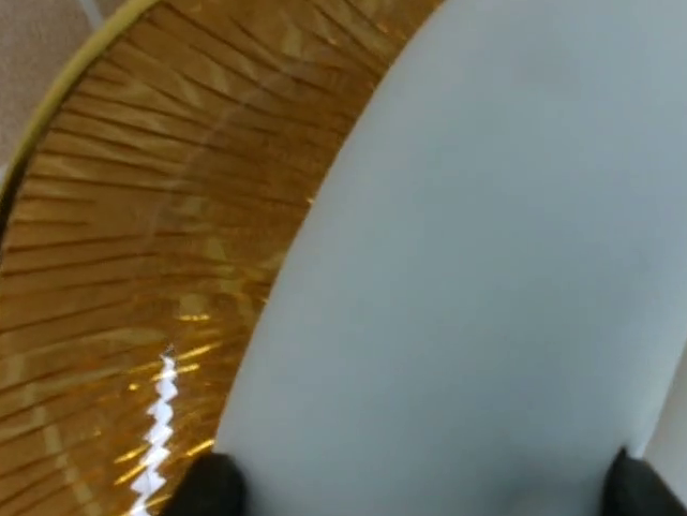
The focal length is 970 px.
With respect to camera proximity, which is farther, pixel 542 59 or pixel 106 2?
pixel 106 2

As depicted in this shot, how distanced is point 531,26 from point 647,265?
3.2 centimetres

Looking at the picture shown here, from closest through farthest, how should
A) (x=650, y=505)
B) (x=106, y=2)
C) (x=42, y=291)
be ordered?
(x=650, y=505)
(x=42, y=291)
(x=106, y=2)

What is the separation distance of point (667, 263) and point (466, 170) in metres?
0.03

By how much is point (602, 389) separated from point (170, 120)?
9.7 centimetres

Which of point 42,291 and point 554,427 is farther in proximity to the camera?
point 42,291

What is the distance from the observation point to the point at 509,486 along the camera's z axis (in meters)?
0.10

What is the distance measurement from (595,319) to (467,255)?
0.02m

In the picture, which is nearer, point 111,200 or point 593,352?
point 593,352

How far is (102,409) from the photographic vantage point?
17.6 centimetres

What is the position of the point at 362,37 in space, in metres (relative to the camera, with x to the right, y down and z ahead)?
(0.004, -0.040, 0.175)

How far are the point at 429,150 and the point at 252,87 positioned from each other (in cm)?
7.1

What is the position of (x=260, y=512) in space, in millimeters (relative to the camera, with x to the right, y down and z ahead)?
(-9, 28, 108)

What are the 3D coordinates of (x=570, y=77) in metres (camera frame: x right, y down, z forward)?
(0.026, -0.021, 0.112)

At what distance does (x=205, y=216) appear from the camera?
0.18m

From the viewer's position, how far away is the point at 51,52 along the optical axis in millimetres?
195

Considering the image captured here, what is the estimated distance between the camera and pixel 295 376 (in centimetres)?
10.9

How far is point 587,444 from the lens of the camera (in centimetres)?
10.5

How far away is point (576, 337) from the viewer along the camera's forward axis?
0.345 feet

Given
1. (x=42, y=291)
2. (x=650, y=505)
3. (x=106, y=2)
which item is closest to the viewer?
(x=650, y=505)

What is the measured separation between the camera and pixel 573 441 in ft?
0.34

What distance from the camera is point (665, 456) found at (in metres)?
0.15
